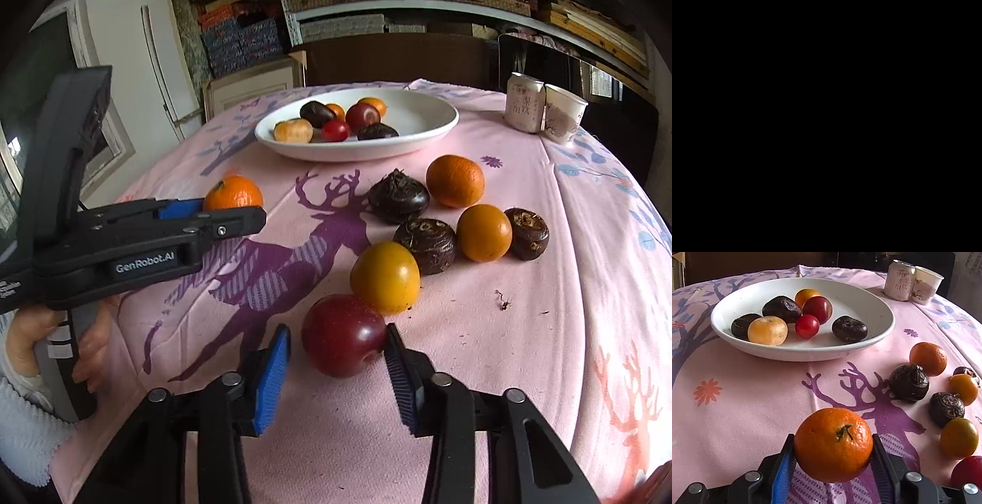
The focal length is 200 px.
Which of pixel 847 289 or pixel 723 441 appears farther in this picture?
pixel 847 289

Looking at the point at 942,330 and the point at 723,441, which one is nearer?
the point at 723,441

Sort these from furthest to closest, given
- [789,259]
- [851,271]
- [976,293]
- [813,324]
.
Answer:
[976,293]
[789,259]
[851,271]
[813,324]

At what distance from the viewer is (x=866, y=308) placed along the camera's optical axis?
0.31m

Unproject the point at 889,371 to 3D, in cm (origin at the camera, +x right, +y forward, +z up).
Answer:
(7.1, 21.8, 0.8)

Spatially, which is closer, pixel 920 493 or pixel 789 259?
pixel 920 493

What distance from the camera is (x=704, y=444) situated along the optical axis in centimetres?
13.2

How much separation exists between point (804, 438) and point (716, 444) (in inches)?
3.47

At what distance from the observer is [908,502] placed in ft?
0.20

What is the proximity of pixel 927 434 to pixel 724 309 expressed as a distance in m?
0.30

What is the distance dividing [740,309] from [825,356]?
19.0 cm

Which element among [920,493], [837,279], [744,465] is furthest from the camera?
[837,279]

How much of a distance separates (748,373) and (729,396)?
34 mm

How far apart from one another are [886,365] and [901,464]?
0.16 m

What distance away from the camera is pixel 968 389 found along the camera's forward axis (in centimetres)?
17.2

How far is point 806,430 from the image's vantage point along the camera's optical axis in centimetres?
10.1

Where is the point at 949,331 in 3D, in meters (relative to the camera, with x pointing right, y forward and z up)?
(0.237, 0.325, 0.096)

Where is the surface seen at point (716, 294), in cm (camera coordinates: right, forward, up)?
(-24.1, 35.3, 18.5)

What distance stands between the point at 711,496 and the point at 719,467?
0.07 meters

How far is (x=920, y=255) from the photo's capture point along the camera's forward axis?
1055mm

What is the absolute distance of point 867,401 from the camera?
182mm

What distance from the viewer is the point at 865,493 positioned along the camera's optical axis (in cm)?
12.1

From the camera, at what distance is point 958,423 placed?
135 mm
